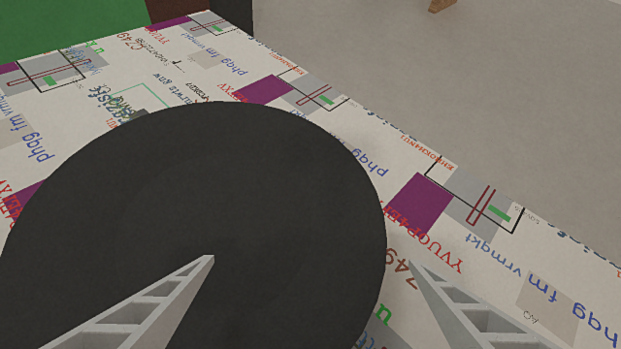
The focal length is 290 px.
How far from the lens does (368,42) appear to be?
1.792 meters

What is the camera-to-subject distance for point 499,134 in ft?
4.462

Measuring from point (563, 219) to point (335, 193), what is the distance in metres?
1.295

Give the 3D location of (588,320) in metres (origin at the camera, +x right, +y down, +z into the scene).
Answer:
(0.174, 0.092, 0.179)

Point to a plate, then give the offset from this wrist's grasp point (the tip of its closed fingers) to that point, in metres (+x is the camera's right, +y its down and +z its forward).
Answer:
[190, 205], offset (-0.082, -0.024, 0.046)

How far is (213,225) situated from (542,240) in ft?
0.781

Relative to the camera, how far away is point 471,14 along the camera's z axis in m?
2.282

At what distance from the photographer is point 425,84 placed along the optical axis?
1.558 meters

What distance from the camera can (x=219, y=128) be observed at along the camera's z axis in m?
0.231

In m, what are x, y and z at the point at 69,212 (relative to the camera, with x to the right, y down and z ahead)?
(-0.145, 0.023, 0.171)

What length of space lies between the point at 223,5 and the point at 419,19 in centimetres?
145.4

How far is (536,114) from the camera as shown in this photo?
1.496 meters

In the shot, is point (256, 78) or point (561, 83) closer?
point (256, 78)

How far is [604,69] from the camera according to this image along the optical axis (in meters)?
1.926

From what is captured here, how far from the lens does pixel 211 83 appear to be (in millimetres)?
285

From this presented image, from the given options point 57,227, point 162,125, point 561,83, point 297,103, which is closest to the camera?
point 57,227

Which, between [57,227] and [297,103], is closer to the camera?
[57,227]

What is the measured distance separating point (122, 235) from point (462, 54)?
2.136 m
